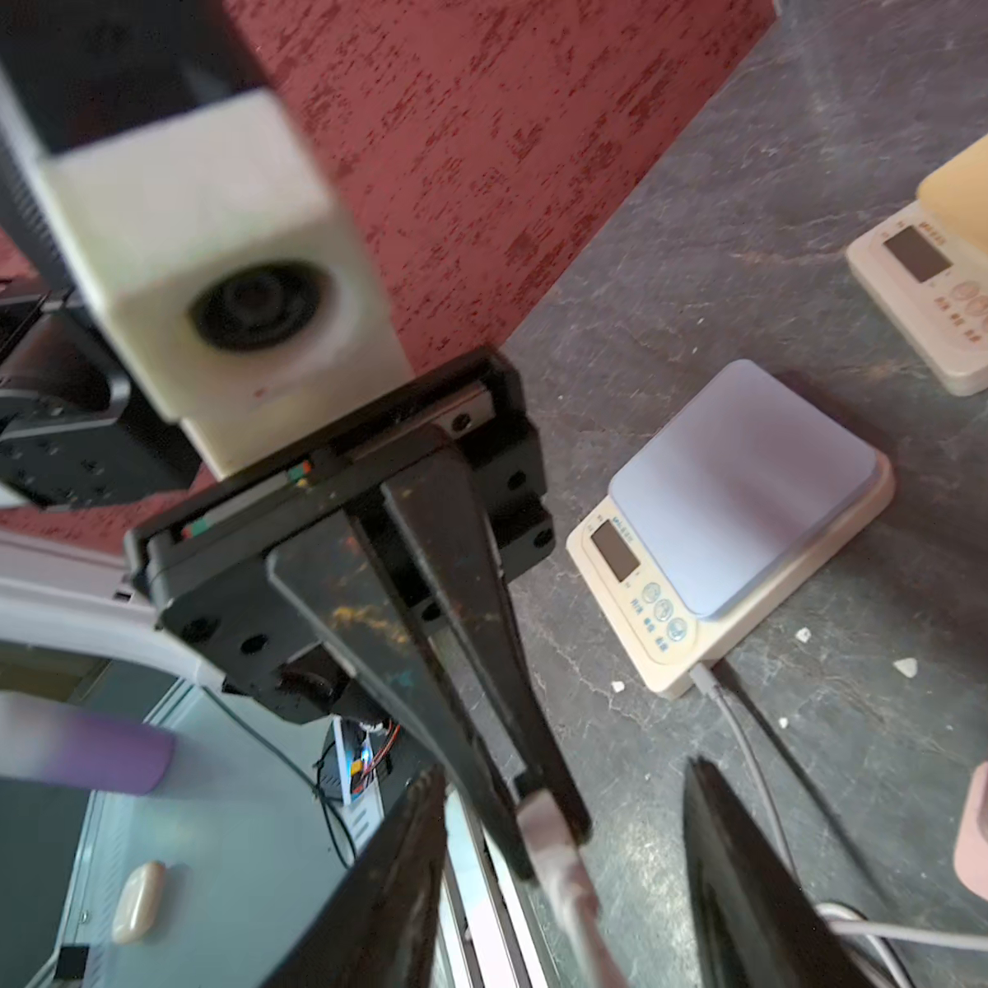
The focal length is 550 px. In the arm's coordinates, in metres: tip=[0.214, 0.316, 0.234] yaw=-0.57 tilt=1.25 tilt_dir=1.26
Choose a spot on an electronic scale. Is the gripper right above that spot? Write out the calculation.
Electronic scale: at (754, 485)
Going straight down, the gripper lands at: (882, 909)
Offset right in the image ≈ 0.004 m
Offset up in the image ≈ 0.182 m
Image right, in the arm's axes = (cos(yaw), sin(yaw)) = (cos(-0.57), sin(-0.57)) = (0.842, -0.540)
Image up, in the arm's axes = (-sin(yaw), cos(yaw)) = (0.540, 0.842)
Move = offset right × image right + offset up × image up = 0.004 × (0.842, -0.540) + 0.182 × (0.540, 0.842) = (0.102, 0.151) m
Target = tip + move = (0.214, 0.316) + (0.102, 0.151) = (0.316, 0.467) m
Length of the move = √(0.102² + 0.151²) = 0.182 m
Lined up (within 0.02 m)? 0.182 ≥ 0.02, so no
